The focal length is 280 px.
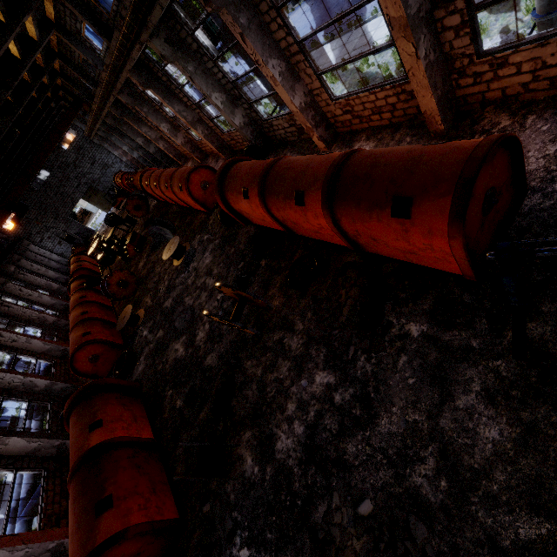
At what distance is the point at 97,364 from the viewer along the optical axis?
1480cm

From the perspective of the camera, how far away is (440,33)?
6.16 meters

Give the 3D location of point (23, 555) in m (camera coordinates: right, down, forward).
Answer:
(-7.85, 8.51, 8.55)

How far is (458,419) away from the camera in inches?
189

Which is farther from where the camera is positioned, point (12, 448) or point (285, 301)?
point (12, 448)

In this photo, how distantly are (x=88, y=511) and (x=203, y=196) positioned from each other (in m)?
13.4

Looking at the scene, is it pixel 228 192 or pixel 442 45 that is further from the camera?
pixel 228 192

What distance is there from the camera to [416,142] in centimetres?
807

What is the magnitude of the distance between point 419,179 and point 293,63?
7.01m

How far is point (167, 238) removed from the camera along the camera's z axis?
18.7m

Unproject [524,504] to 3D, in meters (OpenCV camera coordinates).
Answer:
(3.46, 3.18, 3.92)

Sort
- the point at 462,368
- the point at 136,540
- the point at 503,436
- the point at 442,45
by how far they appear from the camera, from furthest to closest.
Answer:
the point at 136,540 → the point at 442,45 → the point at 462,368 → the point at 503,436

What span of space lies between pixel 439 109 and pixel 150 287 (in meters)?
16.5

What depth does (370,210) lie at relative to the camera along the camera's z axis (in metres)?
5.79

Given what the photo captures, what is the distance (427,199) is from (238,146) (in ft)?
49.2

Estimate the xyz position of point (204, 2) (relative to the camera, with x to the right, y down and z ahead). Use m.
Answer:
(-1.98, -7.45, 7.50)

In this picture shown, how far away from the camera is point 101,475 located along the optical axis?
786 cm

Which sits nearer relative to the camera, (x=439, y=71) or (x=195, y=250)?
(x=439, y=71)

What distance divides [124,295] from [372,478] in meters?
17.3

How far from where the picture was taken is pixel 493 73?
6.30 m

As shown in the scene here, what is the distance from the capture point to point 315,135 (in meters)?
10.5

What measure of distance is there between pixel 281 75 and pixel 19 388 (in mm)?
19558

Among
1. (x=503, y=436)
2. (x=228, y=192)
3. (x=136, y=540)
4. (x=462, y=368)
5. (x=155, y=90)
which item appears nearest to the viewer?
(x=503, y=436)
